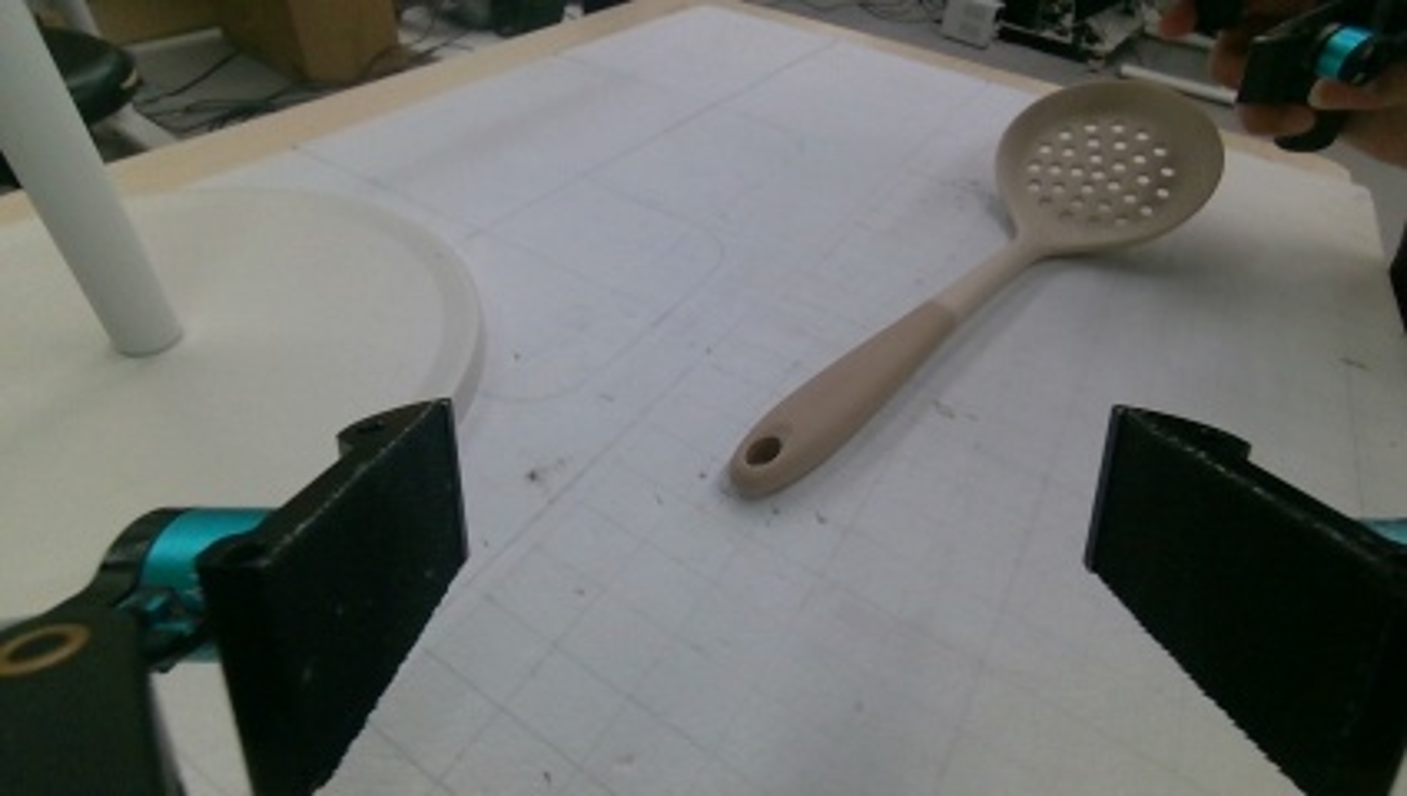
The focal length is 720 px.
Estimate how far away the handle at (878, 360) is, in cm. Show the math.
Physical span ≈ 2.0 cm
Opposite edges: (863, 342), (899, 385)
Apparent span = sqrt((899 - 863)^2 + (385 - 342)^2) = 56 px
Distance = focal length * physical span / apparent span = 720 * 2.0 / 56 = 25.7 cm
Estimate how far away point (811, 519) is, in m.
0.22
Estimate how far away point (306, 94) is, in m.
1.87
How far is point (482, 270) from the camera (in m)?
0.30
